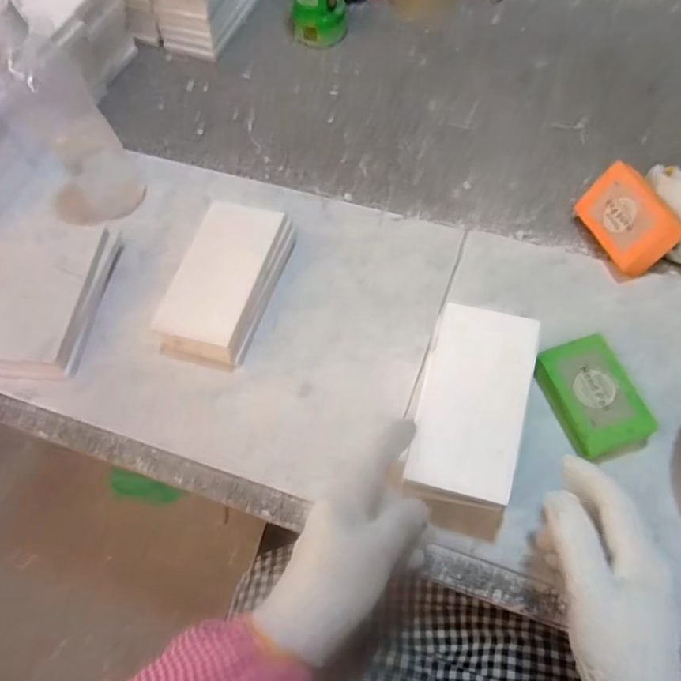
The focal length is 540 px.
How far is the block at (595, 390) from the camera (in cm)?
45.3
